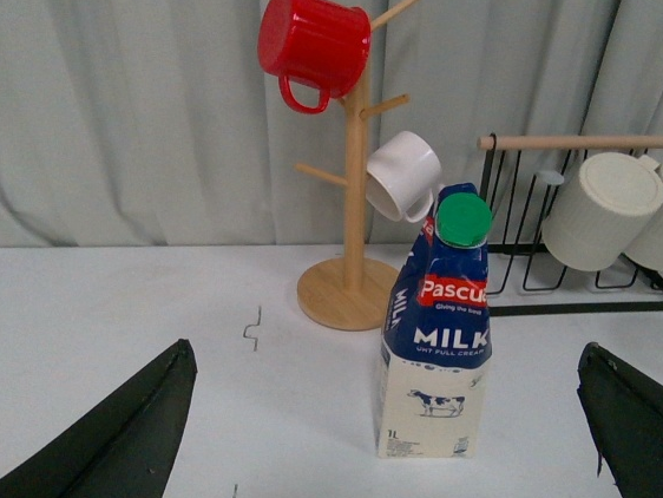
Input: Can you tell me whether the point at (658,70) or the point at (281,26) is closer to the camera?
Output: The point at (281,26)
Input: What's the camera depth reading for the point at (45,197), in inches?
Output: 23.1 inches
Input: dist the point at (658,70) to the point at (183,222), in inches?
Output: 22.4 inches
Input: Depth comparison between the point at (183,222) and the point at (79,28): which is farther?
Output: The point at (183,222)
